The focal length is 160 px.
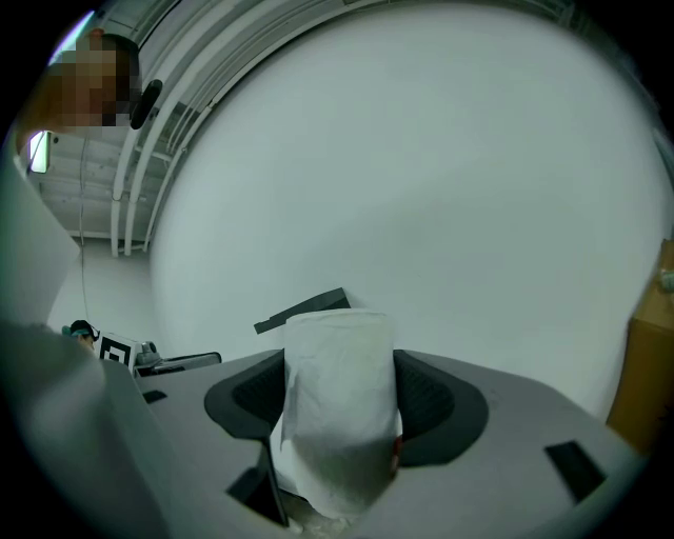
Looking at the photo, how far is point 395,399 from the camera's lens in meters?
0.09

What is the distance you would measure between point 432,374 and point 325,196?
0.34 m

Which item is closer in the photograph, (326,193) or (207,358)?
(207,358)

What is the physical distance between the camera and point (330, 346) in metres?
0.09

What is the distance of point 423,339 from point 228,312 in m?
0.58

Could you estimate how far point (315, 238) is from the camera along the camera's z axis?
33.2cm

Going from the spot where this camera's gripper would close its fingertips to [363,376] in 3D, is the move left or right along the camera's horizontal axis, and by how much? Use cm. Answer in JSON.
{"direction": "right", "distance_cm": 2.2}

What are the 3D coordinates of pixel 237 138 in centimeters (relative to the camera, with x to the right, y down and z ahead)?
(-42.8, -55.0, 48.7)

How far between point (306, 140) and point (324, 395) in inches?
19.50

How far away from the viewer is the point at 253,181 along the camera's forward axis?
41.9cm

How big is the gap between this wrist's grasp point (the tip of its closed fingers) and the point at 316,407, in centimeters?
4.3

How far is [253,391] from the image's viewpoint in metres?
0.06

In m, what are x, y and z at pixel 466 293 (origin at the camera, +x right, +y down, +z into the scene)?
(0.215, 0.041, 0.227)

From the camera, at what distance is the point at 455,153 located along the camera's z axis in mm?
222

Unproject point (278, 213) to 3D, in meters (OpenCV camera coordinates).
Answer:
(-0.152, -0.140, 0.373)

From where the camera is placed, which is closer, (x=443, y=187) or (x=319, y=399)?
(x=319, y=399)

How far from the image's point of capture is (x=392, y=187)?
10.66 inches

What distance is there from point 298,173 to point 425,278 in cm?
36.8

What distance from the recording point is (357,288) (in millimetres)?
299

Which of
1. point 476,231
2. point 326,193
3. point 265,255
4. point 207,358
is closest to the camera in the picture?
point 207,358

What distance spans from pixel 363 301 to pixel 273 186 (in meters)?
0.37

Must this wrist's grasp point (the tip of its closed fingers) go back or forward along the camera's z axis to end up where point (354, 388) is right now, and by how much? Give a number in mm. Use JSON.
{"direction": "back", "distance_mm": 24}

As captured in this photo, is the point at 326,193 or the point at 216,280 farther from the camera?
the point at 216,280

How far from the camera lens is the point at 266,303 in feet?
1.28

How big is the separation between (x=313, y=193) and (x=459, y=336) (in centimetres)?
41.0

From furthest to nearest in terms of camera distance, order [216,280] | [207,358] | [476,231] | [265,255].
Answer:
[216,280] → [265,255] → [476,231] → [207,358]

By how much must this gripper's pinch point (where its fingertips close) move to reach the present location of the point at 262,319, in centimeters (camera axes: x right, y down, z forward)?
(-20.3, 8.6, 29.5)
